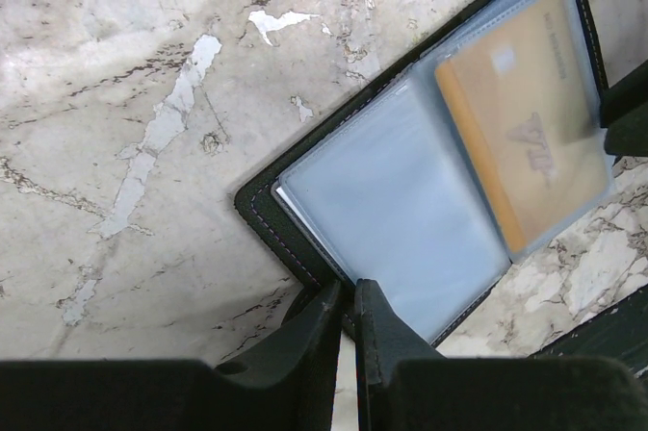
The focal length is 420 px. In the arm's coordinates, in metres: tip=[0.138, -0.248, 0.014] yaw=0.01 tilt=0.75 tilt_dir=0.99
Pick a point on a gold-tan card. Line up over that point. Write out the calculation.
Gold-tan card: pixel (511, 84)
Spot straight below the gripper: (341, 281)
Error right in the picture ≈ 0.066 m
Error up in the picture ≈ 0.071 m
Picture right, in the arm's axes = (cos(yaw), sin(yaw)) = (cos(0.01), sin(0.01)) = (1.000, 0.010)
Picture up, in the arm's axes = (-sin(yaw), cos(yaw)) = (-0.010, 1.000)
Move = error right * picture right + error up * picture up = 0.066 * (1.000, 0.010) + 0.071 * (-0.010, 1.000) = (0.065, 0.072) m
Target = tip + move = (0.138, -0.248) + (0.065, 0.072) = (0.203, -0.176) m
Distance to move = sqrt(0.065^2 + 0.072^2) = 0.097 m
Lined up before the move (within 0.02 m)? 0.097 >= 0.02, so no
